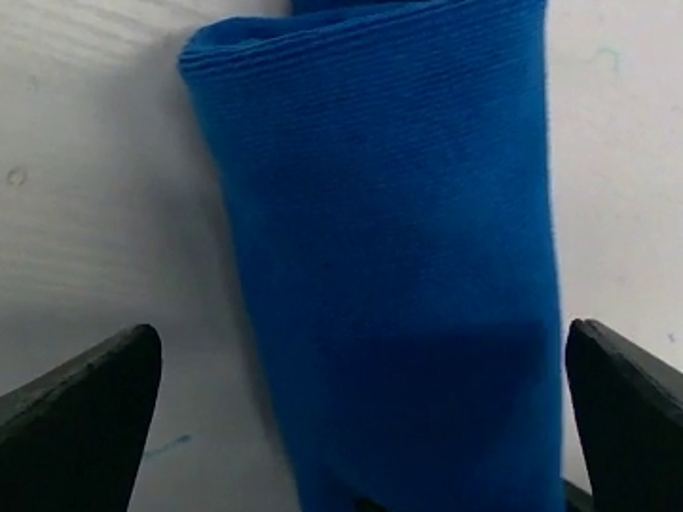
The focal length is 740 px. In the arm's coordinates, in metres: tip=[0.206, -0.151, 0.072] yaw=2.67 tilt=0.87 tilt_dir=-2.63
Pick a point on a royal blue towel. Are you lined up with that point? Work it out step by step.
Royal blue towel: at (374, 120)
Going straight down, the gripper lands at: (359, 332)
Gap right in the image ≈ -0.002 m
Gap up in the image ≈ 0.043 m
Image right, in the arm's axes = (cos(yaw), sin(yaw)) = (cos(2.67), sin(2.67)) = (-0.891, 0.454)
Image up, in the arm's axes = (-sin(yaw), cos(yaw)) = (-0.454, -0.891)
Move = gap right × image right + gap up × image up = -0.002 × (-0.891, 0.454) + 0.043 × (-0.454, -0.891) = (-0.018, -0.039) m
New position = tip + move = (0.206, -0.151) + (-0.018, -0.039) = (0.188, -0.190) m
Distance to move = √((-0.018)² + (-0.039)²) = 0.043 m
Lined up (within 0.02 m)? 0.043 ≥ 0.02, so no
